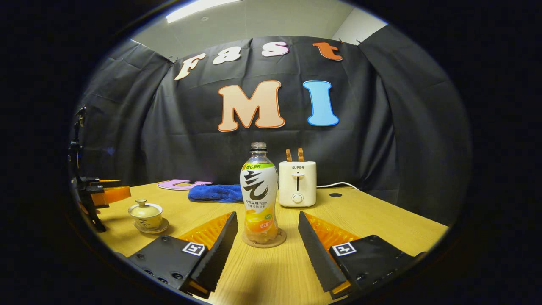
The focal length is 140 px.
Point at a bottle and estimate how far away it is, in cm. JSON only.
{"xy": [258, 177], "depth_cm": 20.0}
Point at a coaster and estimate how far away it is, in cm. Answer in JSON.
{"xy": [273, 242], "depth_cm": 22.3}
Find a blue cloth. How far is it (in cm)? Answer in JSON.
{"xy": [219, 193], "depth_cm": 47.2}
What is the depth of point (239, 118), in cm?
75.0
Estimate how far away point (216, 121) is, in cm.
76.5
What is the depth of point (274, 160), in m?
0.727
